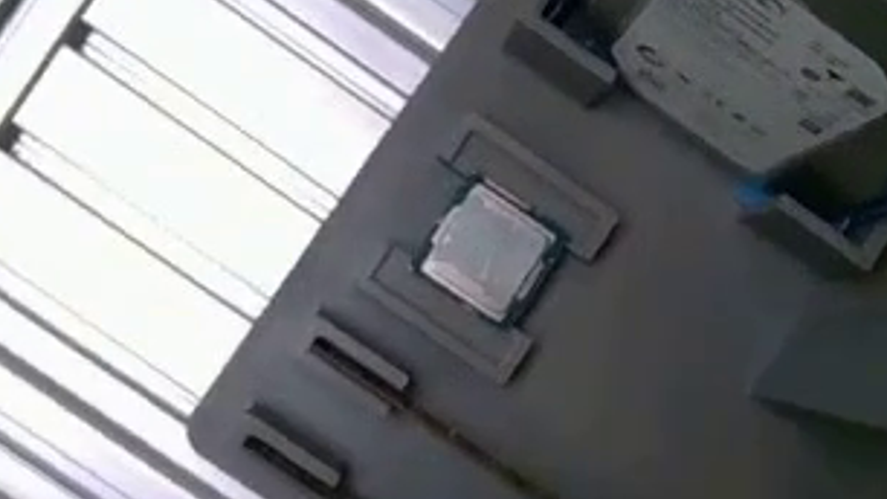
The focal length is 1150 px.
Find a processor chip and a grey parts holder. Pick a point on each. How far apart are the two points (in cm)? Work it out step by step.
Processor chip: at (494, 253), depth: about 35.0 cm
Grey parts holder: at (563, 471), depth: about 36.5 cm
Gap in the image plane: about 7.1 cm
Depth gap = 36.5 - 35.0 = 1.5 cm
Total distance = sqrt(gap in the image plane^2 + depth gap^2) = sqrt(7.1^2 + 1.5^2) = 7.3 cm
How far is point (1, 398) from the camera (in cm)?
36.6
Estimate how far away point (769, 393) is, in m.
0.355
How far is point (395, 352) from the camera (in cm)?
35.8
